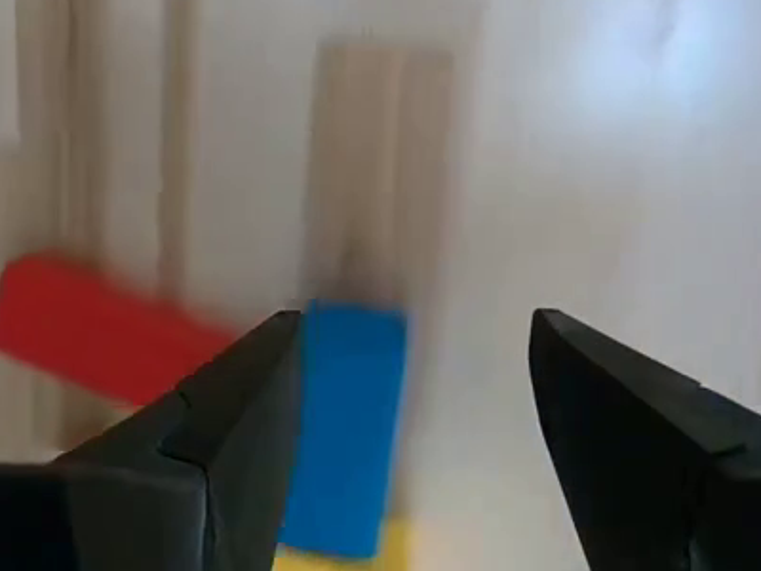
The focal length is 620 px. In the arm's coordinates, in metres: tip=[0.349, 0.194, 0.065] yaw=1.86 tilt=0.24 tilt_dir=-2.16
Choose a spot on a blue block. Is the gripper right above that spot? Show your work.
Blue block: pixel (352, 335)
Spot straight below the gripper: (431, 261)
Gap right in the image: about -0.019 m
Gap up in the image: about -0.017 m
Image right, in the arm's axes = (cos(yaw), sin(yaw)) = (cos(1.86), sin(1.86)) = (-0.285, 0.958)
Image up, in the arm's axes = (-sin(yaw), cos(yaw)) = (-0.958, -0.285)
Move = gap right * image right + gap up * image up = -0.019 * (-0.285, 0.958) + (-0.017) * (-0.958, -0.285) = (0.022, -0.013) m
Target = tip + move = (0.349, 0.194) + (0.022, -0.013) = (0.371, 0.181) m
Length of the move = sqrt(0.022^2 + (-0.013)^2) = 0.026 m
Lined up (within 0.02 m)? 0.026 >= 0.02, so no
